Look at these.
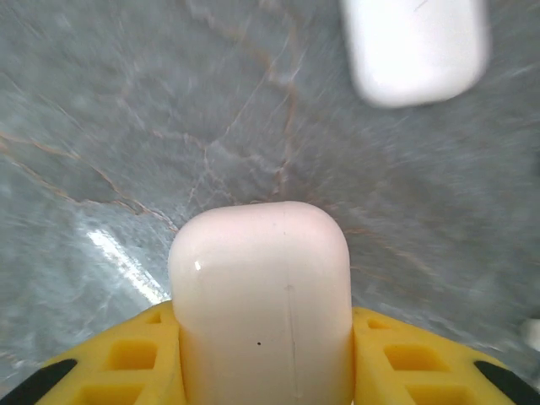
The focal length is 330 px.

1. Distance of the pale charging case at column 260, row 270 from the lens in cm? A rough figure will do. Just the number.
7
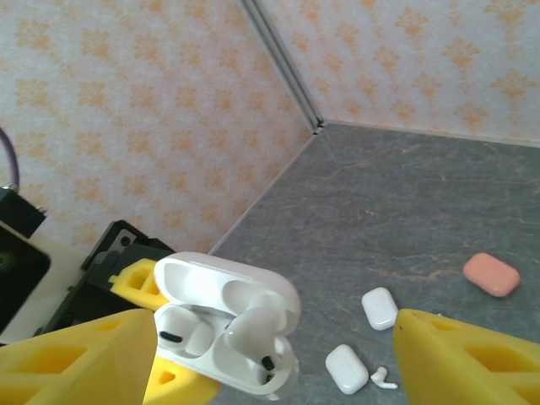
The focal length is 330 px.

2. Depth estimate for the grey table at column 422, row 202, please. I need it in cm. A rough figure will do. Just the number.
57
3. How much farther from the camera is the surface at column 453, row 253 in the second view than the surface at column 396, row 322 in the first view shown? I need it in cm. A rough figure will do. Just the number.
41
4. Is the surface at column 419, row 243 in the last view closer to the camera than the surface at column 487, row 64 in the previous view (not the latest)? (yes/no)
No
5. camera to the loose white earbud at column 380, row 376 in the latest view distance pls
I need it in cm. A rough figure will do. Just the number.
42
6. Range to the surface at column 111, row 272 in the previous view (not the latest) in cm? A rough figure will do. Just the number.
14
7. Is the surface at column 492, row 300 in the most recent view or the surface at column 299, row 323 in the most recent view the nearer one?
surface at column 492, row 300 in the most recent view
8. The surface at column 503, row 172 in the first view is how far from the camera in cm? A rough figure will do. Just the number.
13
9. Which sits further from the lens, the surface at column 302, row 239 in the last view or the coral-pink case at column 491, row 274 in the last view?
surface at column 302, row 239 in the last view
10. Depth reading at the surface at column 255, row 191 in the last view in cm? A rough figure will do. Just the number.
92
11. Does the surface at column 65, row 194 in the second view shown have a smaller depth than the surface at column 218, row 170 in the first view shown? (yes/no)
No
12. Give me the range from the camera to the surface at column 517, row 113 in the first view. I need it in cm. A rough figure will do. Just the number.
13
